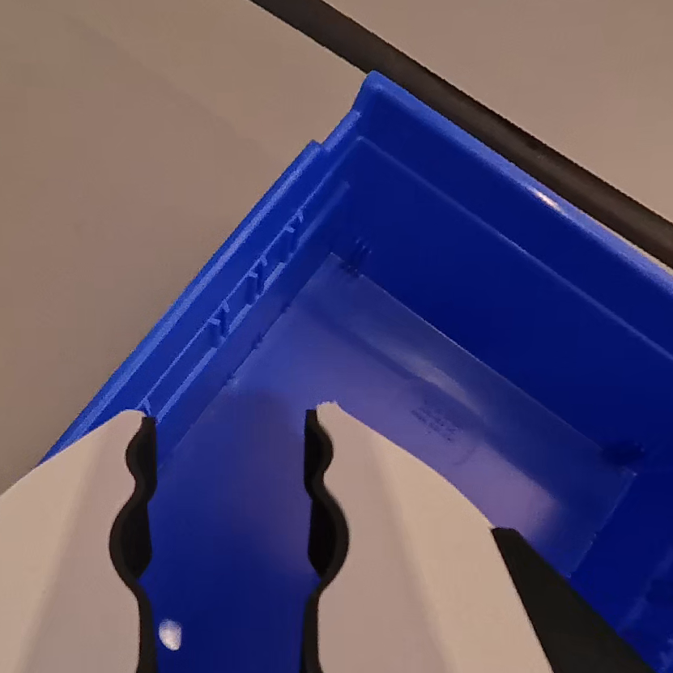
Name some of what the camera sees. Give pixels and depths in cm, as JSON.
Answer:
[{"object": "blue bin", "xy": [636, 281], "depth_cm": 25.5}]

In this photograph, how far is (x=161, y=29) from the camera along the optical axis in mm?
370

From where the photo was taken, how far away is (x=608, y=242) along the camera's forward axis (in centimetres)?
25.1

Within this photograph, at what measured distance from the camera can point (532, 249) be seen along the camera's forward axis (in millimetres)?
270

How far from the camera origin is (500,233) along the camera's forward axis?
0.895 ft

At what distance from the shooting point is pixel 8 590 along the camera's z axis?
0.074 metres

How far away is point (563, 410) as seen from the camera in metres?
0.328

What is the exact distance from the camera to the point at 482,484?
31.5 cm

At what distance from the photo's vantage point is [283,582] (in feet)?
0.919
